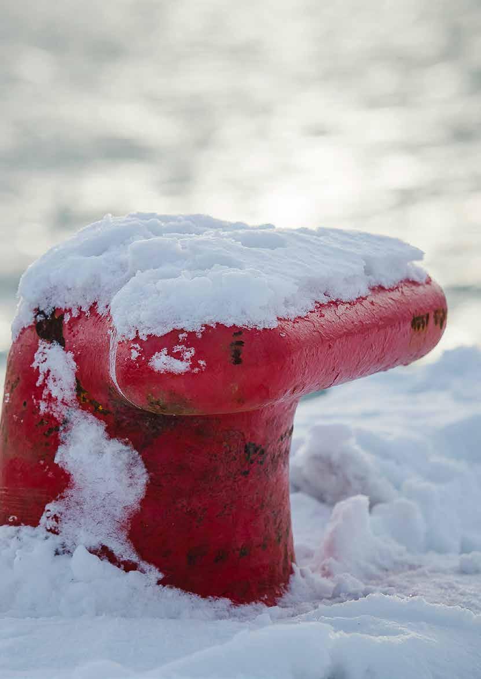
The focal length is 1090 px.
<question>What's the camera's distance to the snow crust located at (206, 271) (centimetres)? Answer in JSON.</question>
<answer>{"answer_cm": 106}</answer>
